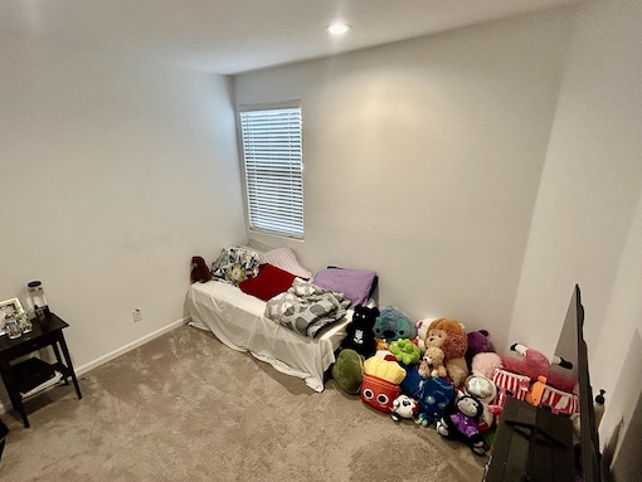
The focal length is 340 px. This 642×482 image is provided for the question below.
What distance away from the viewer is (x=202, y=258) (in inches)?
132

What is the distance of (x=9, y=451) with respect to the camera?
1.92m

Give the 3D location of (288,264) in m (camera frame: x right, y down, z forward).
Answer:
(-0.34, 0.25, 3.43)

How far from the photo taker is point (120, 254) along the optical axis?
9.03 feet

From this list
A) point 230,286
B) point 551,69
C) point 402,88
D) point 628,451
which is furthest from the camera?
point 230,286

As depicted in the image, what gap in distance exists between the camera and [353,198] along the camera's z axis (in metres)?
2.95

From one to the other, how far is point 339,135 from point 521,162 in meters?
1.39

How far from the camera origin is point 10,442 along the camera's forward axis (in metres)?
1.97

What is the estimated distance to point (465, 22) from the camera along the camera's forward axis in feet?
6.84

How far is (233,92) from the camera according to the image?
3.49 meters

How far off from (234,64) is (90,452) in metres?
3.05

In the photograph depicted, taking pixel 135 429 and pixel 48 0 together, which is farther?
pixel 135 429

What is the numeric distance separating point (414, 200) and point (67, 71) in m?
2.61

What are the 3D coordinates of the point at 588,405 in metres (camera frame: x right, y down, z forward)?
(0.80, 0.49, 1.01)

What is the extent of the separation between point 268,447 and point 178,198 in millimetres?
2268

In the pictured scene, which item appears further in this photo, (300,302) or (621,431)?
(300,302)

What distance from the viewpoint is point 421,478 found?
178 centimetres

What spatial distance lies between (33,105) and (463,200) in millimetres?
2938

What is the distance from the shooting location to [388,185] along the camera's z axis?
272 cm

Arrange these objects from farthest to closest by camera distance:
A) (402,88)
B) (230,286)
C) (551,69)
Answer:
(230,286)
(402,88)
(551,69)

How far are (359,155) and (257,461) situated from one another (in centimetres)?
230

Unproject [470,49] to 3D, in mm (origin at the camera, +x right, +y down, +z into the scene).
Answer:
(928, -1190, 2196)

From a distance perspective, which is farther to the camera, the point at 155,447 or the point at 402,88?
the point at 402,88
